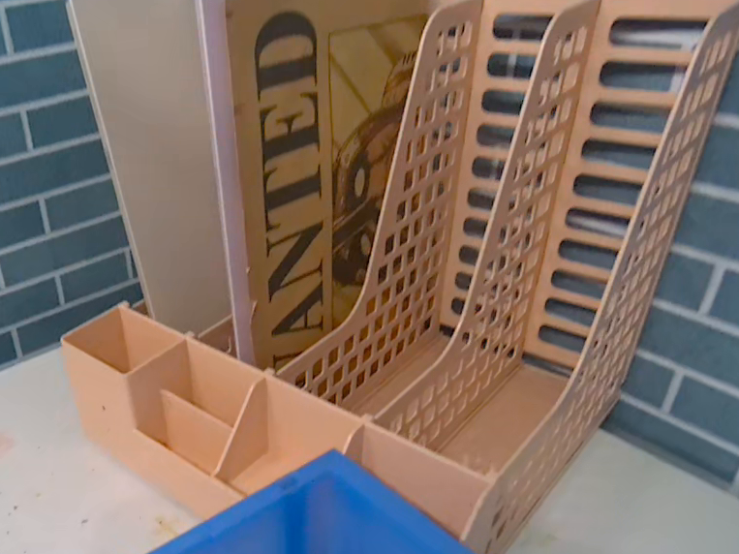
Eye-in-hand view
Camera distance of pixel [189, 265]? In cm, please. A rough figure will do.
53 centimeters
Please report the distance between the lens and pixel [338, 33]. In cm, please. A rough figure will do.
48 centimeters
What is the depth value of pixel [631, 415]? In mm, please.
615 millimeters
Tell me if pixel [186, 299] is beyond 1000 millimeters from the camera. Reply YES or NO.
NO
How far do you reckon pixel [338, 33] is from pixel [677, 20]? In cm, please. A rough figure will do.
21 centimeters
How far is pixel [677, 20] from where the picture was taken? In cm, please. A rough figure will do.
52 centimeters
